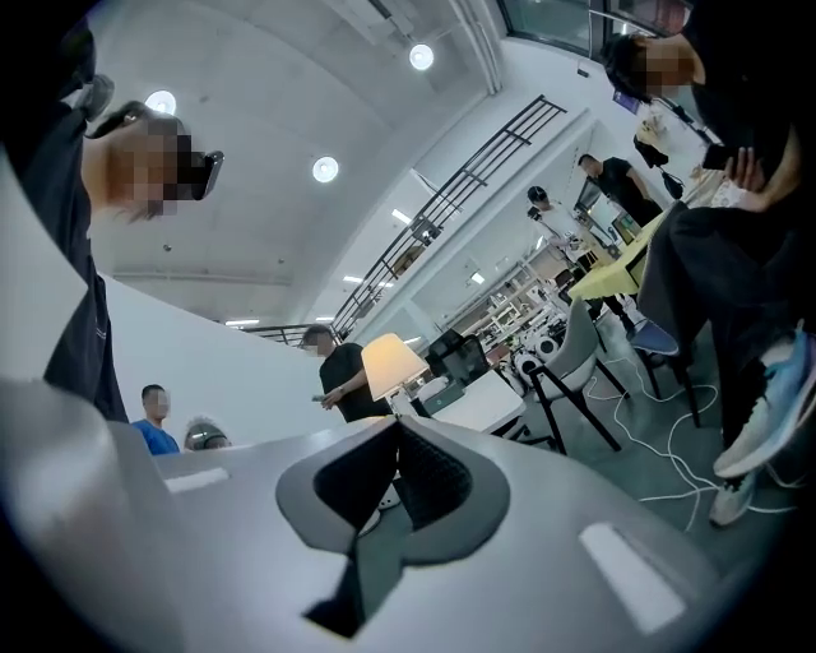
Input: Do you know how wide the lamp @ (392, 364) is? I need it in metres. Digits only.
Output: 0.16
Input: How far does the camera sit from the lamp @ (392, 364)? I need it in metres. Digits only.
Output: 0.58
